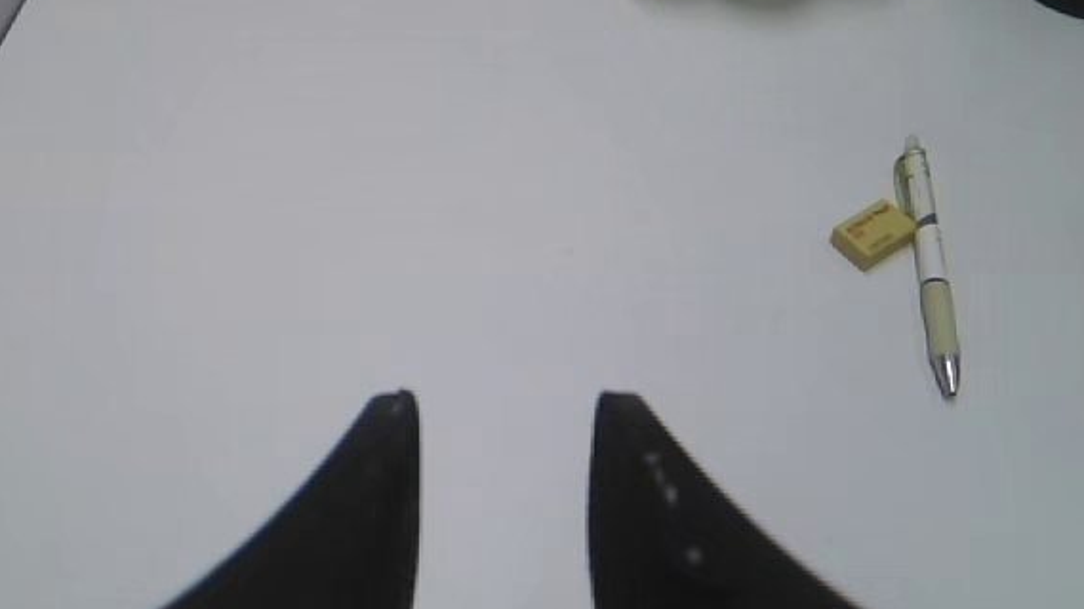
<question>From what you can see, is the eraser narrow enough to fit between fingers opened to 60 mm? Write 1 for yes and 0 for no.</question>
<answer>1</answer>
<question>camera fixed. does the eraser move left or right to get centred horizontally?</question>
<answer>left</answer>
